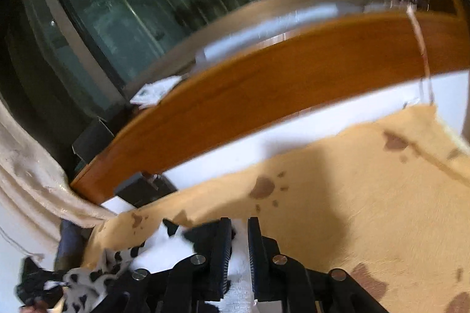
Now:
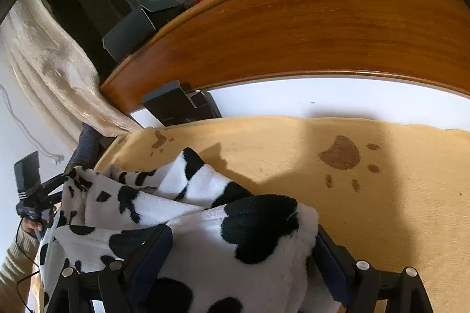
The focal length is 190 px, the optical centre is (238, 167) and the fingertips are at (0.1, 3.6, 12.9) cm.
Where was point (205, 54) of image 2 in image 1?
[154, 148]
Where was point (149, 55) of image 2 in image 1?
[112, 155]
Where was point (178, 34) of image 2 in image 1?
[131, 137]
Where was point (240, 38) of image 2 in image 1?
[175, 133]
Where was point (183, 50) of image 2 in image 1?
[137, 148]
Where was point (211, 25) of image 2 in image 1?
[154, 127]
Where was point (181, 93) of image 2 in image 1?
[144, 180]
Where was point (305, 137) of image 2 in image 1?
[238, 185]
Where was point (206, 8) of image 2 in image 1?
[146, 116]
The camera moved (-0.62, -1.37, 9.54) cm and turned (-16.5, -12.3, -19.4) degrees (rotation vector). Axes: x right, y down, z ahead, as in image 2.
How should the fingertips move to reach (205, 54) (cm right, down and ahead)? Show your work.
In image 1: (154, 148)
Lens distortion: too large to triangulate
Depth by eye ≈ 19.8 cm
Right of the camera ≈ -4.0 cm
Down from the camera ≈ -13.7 cm
Offset = (right, down, depth) - fingertips = (-4.0, -13.7, 19.8) - (0.1, 3.6, 12.9) = (-4.1, -17.3, 6.9) cm
Between the fingers? no
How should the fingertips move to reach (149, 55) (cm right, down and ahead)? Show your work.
In image 1: (112, 155)
Lens distortion: too large to triangulate
Depth by eye ≈ 22.6 cm
Right of the camera ≈ -13.3 cm
Down from the camera ≈ -16.9 cm
Offset = (right, down, depth) - fingertips = (-13.3, -16.9, 22.6) - (0.1, 3.6, 12.9) = (-13.4, -20.5, 9.7) cm
Between the fingers? no
